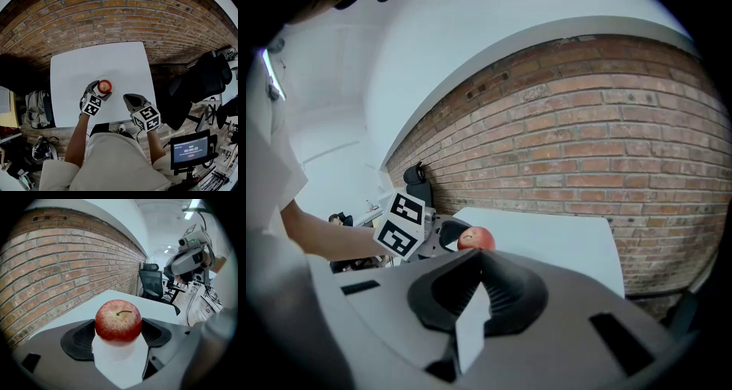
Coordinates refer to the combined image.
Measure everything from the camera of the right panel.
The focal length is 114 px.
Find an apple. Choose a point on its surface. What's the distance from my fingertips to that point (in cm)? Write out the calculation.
Where the fingertips would meet: pixel (479, 248), depth ~ 10.7 cm
Apple: pixel (475, 239), depth ~ 21.5 cm
Ahead = object depth - fingertip depth = 21.5 - 10.7 = 10.8 cm
Right of the fingertips ~ -1.7 cm
Down from the fingertips ~ 3.4 cm
Straight-line distance = sqrt(ahead**2 + right**2 + down**2) = sqrt(10.8**2 + (-1.7)**2 + 3.4**2) = 11.4 cm
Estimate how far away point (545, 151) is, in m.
0.397
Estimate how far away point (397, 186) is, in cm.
159.6
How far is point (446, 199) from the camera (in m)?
0.904
